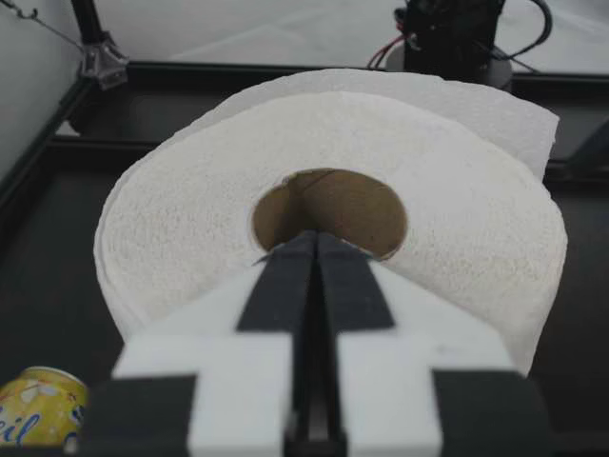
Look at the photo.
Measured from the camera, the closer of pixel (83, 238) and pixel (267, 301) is pixel (267, 301).
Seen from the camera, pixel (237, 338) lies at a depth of 7 centimeters.
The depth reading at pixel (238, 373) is 6 centimeters.
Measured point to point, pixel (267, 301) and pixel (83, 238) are 47 centimeters apart.
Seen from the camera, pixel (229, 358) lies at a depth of 7 centimeters.
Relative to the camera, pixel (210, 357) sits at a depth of 7 centimeters.
